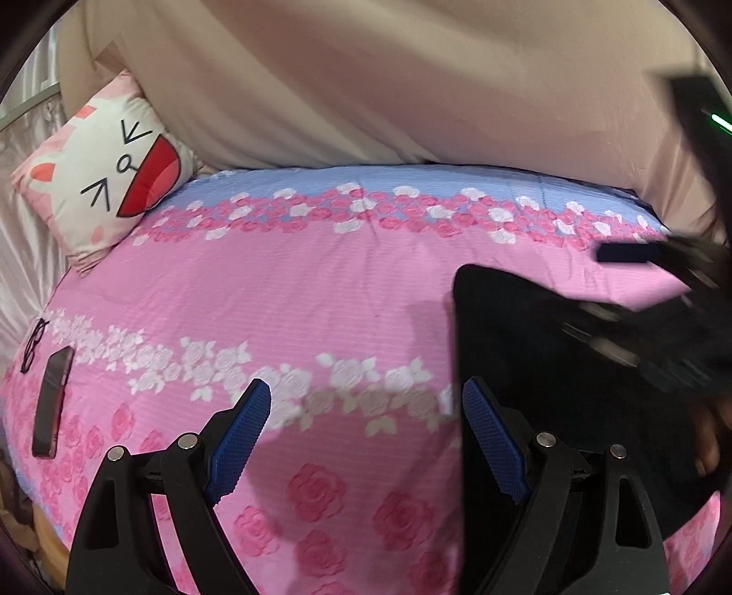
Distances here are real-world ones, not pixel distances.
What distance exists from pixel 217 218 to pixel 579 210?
0.589 metres

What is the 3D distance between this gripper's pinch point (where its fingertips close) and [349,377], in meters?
0.073

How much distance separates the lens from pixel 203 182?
492 mm

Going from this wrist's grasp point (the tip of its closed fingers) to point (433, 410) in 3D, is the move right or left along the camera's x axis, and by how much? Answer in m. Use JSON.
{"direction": "right", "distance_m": 0.045}

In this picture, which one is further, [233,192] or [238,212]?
[233,192]

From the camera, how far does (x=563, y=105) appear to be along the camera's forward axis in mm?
244

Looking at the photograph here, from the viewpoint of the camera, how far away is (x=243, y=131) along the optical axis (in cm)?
40.0

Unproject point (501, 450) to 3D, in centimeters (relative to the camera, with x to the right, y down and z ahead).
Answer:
(4.3, 4.6, 7.6)

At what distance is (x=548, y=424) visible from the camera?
0.149m

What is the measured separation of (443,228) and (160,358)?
0.341 meters

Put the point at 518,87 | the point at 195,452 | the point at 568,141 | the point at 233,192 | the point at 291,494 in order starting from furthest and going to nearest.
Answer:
the point at 233,192 > the point at 568,141 > the point at 518,87 > the point at 291,494 > the point at 195,452

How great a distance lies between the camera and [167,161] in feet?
1.340

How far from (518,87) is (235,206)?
45.5cm

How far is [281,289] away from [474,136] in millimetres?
348

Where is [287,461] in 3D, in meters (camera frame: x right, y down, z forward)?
(-0.052, 0.100, 0.160)

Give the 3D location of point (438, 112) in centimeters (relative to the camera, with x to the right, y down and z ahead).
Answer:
(9.9, -27.2, 31.9)

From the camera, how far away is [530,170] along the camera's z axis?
0.388 meters

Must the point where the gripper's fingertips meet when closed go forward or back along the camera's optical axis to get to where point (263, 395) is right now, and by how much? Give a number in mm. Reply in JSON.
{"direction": "back", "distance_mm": 22}

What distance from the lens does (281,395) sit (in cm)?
19.3

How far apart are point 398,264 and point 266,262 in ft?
0.472

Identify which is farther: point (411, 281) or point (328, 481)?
point (411, 281)

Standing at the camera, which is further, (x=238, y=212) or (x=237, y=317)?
(x=238, y=212)

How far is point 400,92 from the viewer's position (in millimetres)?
301

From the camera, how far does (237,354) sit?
21.8 centimetres

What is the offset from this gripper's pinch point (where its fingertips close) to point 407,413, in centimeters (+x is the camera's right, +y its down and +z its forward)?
(2.7, 3.6, 5.0)

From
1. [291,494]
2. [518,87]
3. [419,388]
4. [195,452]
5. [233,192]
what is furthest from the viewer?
[233,192]

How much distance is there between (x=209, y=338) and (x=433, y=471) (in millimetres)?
215
